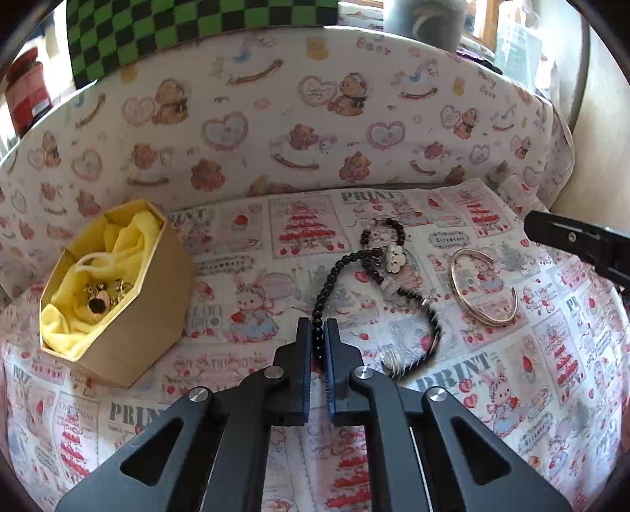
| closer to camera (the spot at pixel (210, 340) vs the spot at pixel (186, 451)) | The spot at pixel (186, 451). |
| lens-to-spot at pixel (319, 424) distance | 97 mm. |
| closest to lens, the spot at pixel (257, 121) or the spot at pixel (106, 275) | The spot at pixel (106, 275). |
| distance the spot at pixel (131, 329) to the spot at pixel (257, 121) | 160 mm. |
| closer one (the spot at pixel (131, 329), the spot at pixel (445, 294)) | The spot at pixel (131, 329). |
